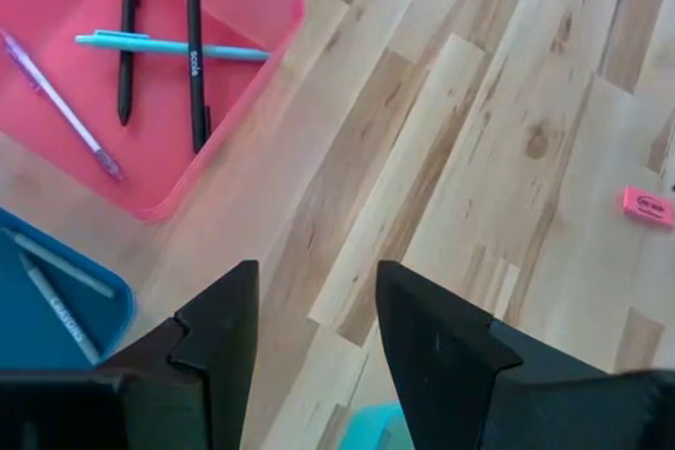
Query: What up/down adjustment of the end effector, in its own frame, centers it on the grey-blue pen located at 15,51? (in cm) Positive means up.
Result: 5.1
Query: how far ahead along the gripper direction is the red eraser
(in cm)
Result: 25.9
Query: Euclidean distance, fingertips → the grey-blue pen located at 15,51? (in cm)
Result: 32.5
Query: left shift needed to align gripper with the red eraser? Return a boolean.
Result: False
